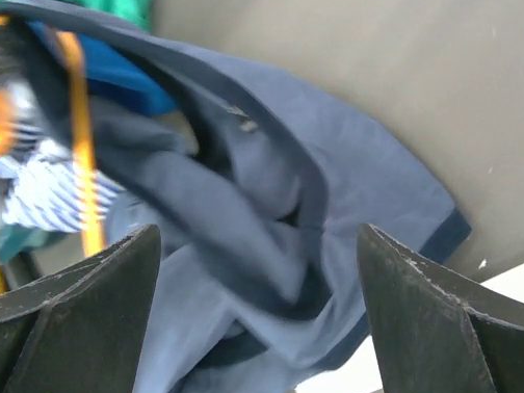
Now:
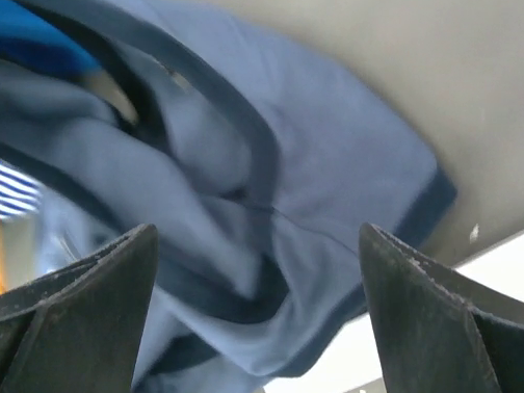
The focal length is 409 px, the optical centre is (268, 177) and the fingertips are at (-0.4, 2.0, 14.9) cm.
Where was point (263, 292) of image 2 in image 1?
[307, 296]
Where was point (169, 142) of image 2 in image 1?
[234, 174]
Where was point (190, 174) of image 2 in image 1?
[251, 200]
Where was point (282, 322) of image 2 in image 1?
[323, 320]
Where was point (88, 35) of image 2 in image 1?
[174, 84]
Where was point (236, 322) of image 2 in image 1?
[286, 318]
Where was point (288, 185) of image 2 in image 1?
[331, 214]
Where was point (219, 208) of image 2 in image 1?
[275, 229]
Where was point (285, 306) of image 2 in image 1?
[327, 306]
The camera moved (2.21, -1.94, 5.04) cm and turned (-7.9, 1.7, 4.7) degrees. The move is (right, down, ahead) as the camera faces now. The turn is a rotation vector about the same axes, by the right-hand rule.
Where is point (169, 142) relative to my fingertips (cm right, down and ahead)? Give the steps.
Match in image 1: (234, 174)
Lens distortion: small
Without the rotation = (234, 174) rotated by (7.9, -1.7, -4.7) degrees = (219, 121)
Disparity in x = 219 - 169 = 50 px
Pixels from centre = 219 - 268 = -49 px
Depth = (focal length * move right - pixels from centre * move ahead) / disparity = (409 * 2.21 - (-49) * 5.04) / 50 = (903.89 - (-246.96)) / 50 = 1150.85 / 50 = 23.0 cm
Right of the camera = (x - centre x) * depth / focal length = (169 - 268) * 23.0 / 409 = -5.6 cm
Down from the camera = (y - centre y) * depth / focal length = (142 - 177) * 23.0 / 409 = -2.0 cm
Offset = (right, down, depth) - fingertips = (-5.6, -2.0, 23.0) - (-0.4, 2.0, 14.9) = (-5.2, -4.0, 8.1) cm
Would the fingertips close on that exact spot? no
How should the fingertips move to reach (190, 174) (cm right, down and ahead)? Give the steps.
Match in image 1: (251, 200)
Lens distortion: small
Without the rotation = (251, 200) rotated by (7.9, -1.7, -4.7) degrees = (238, 145)
Disparity in x = 238 - 190 = 48 px
Pixels from centre = 238 - 268 = -30 px
Depth = (focal length * move right - pixels from centre * move ahead) / disparity = (409 * 2.21 - (-30) * 5.04) / 48 = (903.89 - (-151.2)) / 48 = 1055.09 / 48 = 22.0 cm
Right of the camera = (x - centre x) * depth / focal length = (190 - 268) * 22.0 / 409 = -4.2 cm
Down from the camera = (y - centre y) * depth / focal length = (174 - 177) * 22.0 / 409 = -0.2 cm
Offset = (right, down, depth) - fingertips = (-4.2, -0.2, 22.0) - (-0.4, 2.0, 14.9) = (-3.8, -2.2, 7.1) cm
Would the fingertips close on that exact spot? no
